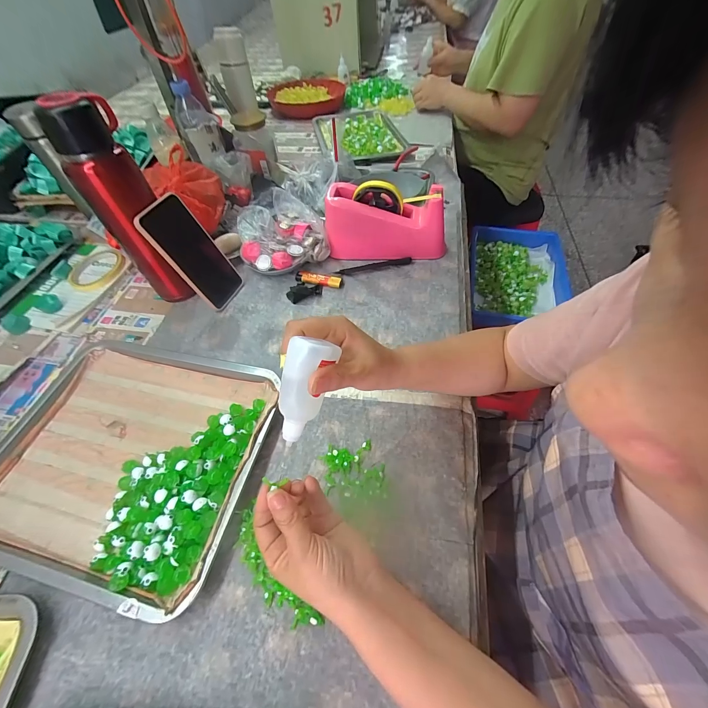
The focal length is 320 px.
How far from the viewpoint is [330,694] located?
0.865 ft

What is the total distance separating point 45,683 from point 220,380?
300 mm

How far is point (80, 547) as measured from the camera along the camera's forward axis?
33.4cm

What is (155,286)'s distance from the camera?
520 mm

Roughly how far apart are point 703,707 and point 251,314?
539mm

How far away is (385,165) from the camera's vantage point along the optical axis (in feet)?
2.369

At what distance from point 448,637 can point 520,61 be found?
1.084 meters

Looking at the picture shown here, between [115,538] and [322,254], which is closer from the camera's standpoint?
[115,538]

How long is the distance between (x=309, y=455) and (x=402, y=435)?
111 millimetres

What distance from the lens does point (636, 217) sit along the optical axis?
5.438ft

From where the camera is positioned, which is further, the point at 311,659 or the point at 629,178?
the point at 629,178

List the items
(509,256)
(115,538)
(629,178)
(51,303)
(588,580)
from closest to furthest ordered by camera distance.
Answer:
(588,580) < (115,538) < (51,303) < (509,256) < (629,178)

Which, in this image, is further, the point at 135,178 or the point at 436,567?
the point at 135,178

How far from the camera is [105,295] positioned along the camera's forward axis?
1.806 feet

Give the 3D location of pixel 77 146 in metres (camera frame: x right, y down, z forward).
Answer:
(-0.308, -0.232, 0.356)

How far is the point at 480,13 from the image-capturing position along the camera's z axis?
56.51 inches

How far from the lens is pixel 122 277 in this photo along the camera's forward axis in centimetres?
57.3

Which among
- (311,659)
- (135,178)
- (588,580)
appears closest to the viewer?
(588,580)

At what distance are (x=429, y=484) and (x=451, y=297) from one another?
11.21 inches

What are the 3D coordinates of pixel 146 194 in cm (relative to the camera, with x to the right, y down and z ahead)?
(-27.3, -21.1, 42.2)

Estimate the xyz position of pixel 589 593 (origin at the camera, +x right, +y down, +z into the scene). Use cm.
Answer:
(16.1, 16.3, 21.9)

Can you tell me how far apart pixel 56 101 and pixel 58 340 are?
12.94 inches

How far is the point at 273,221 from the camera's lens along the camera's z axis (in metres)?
0.545
